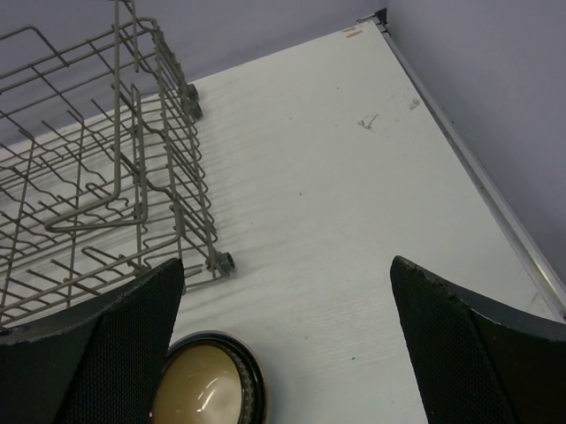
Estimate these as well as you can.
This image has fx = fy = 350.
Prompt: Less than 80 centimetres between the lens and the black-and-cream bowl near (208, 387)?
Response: yes

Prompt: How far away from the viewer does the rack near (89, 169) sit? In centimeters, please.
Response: 63.3 centimetres

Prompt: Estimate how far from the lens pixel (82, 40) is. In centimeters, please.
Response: 61.6 centimetres

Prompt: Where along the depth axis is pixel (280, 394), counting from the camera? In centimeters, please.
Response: 39.0 centimetres

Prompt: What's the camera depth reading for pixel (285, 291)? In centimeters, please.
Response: 44.8 centimetres

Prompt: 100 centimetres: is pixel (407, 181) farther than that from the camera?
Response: no

